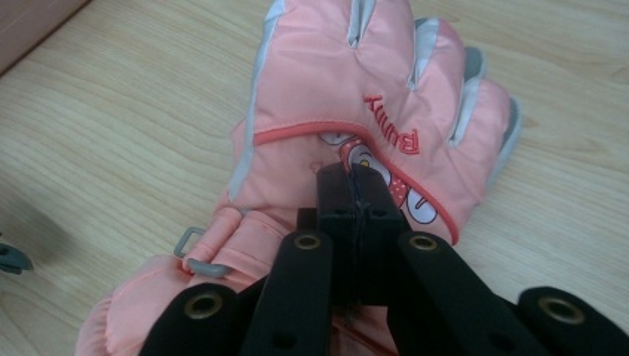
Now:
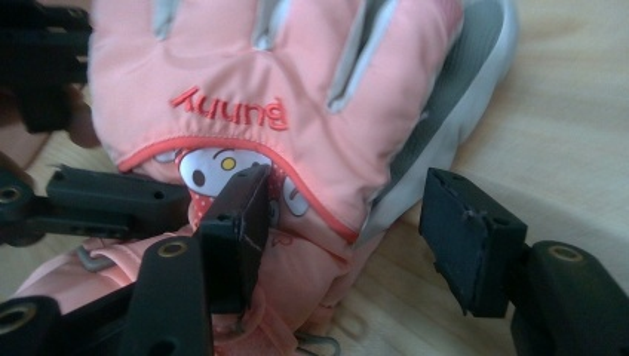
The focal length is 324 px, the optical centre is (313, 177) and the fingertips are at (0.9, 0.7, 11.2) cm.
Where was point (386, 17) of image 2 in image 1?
[474, 92]
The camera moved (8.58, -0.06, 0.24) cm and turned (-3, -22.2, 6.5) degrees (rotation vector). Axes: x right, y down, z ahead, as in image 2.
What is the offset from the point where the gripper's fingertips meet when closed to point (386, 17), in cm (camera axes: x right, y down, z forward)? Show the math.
Match in image 1: (474, 92)
Lens distortion: small
With the camera's turn undone = (474, 92) rotated by (3, 22.2, -6.5) degrees = (669, 7)
Shift in x = 669 − 386 = 283 px
Pixels from centre = 669 − 313 = 356 px
Depth = (focal length × move right − pixels from centre × move ahead) / shift = (324 × 8.58 − 356 × 0.24) / 283 = (2779.92 − 85.44) / 283 = 2694.48 / 283 = 9.5 cm
Right of the camera = (x − centre x) × depth / focal length = (386 − 313) × 9.5 / 324 = 2.1 cm
Down from the camera = (y − centre y) × depth / focal length = (17 − 177) × 9.5 / 324 = -4.7 cm
From the fingertips = (right, down, depth) − fingertips = (2.1, -4.7, 9.5) − (0.9, 0.7, 11.2) = (1.2, -5.4, -1.7) cm
Between the fingers? no
